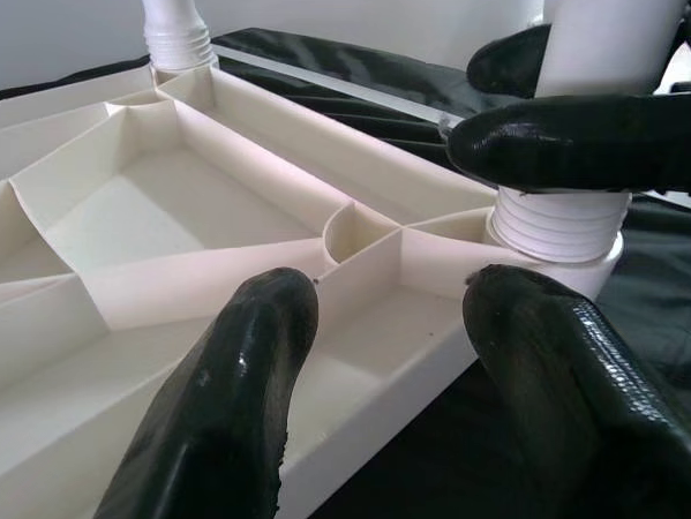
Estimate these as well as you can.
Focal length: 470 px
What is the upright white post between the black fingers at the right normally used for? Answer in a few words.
Holding something up.
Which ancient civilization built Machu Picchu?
Machu Picchu was built by the Inca.
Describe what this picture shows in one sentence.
Black gripper fingers are around a white plastic piece with raised dividing walls and upright ribbed posts, resting on a dark covering.
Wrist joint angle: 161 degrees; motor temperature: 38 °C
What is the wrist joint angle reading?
The wrist joint angle is 161 degrees.
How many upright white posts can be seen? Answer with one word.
Two
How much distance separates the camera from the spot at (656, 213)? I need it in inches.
10.3 inches from the camera.
